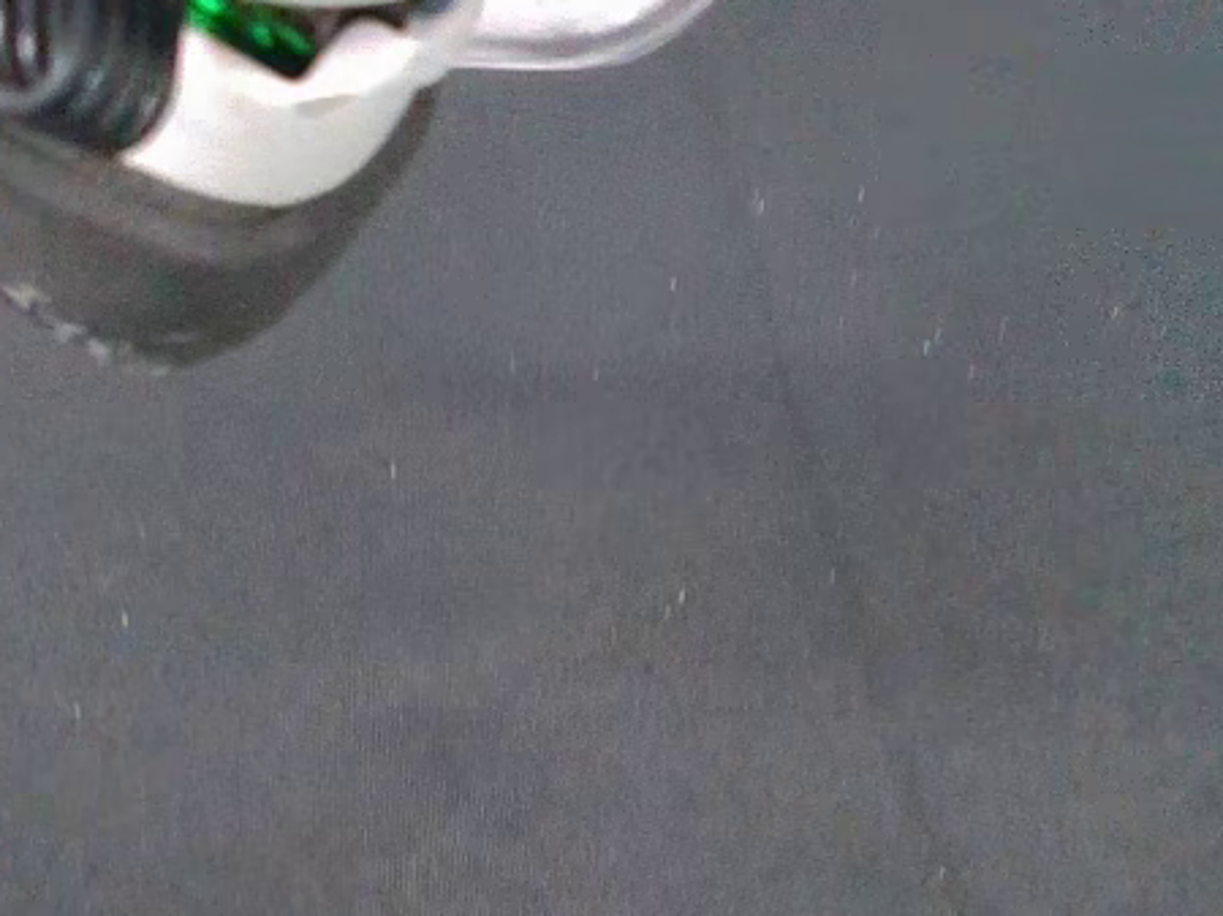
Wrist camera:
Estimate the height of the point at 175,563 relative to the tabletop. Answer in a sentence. Relative to the tabletop, the height of the point at 175,563 is 0.0 centimetres.
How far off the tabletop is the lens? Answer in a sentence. The lens's height over the tabletop is 19.2 centimetres.
